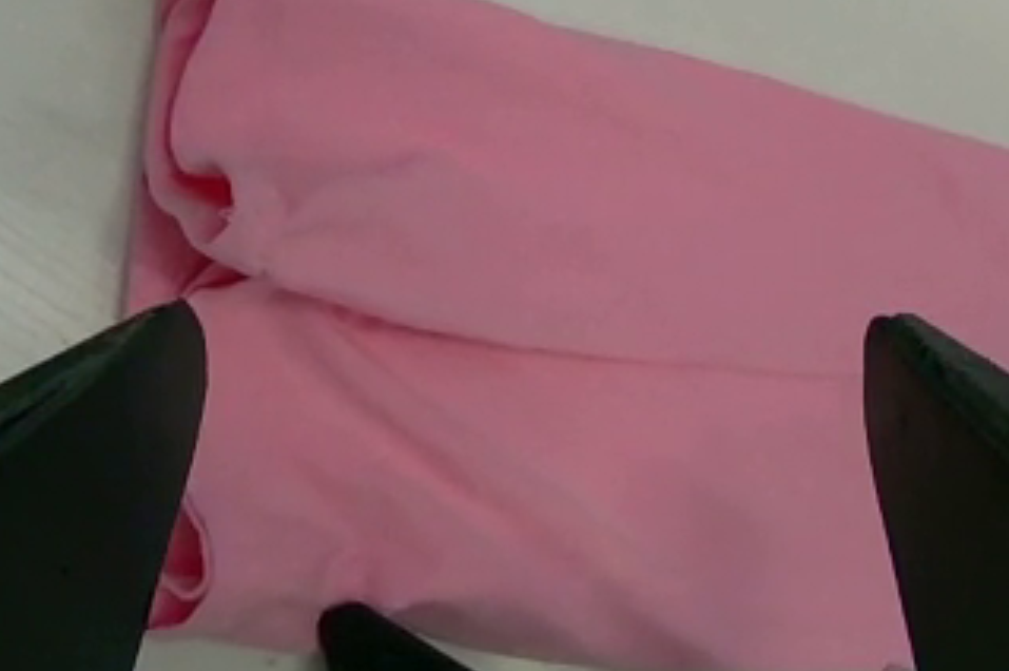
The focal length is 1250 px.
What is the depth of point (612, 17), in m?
0.446
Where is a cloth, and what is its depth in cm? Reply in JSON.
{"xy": [532, 283], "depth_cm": 41.3}
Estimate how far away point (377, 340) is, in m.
0.378
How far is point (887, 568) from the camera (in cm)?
50.1
